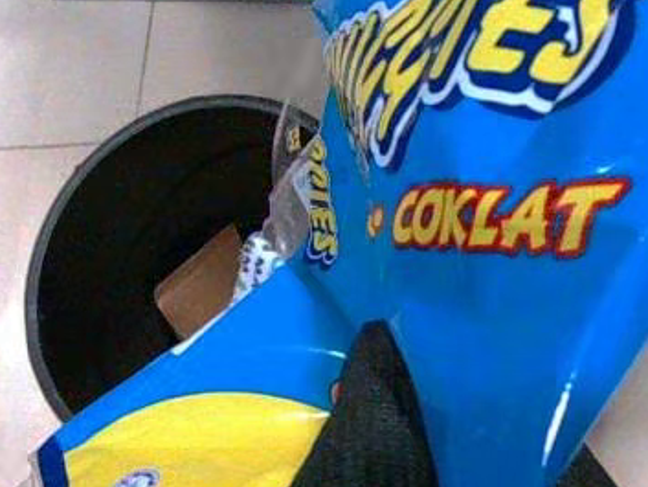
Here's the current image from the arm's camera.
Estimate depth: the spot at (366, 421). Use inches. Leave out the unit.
3

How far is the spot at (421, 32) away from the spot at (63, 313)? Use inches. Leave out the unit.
19

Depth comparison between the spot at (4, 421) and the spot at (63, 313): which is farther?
spot at (4, 421)

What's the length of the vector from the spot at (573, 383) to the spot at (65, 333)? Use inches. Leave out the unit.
20

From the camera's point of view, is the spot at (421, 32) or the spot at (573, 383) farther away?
spot at (421, 32)

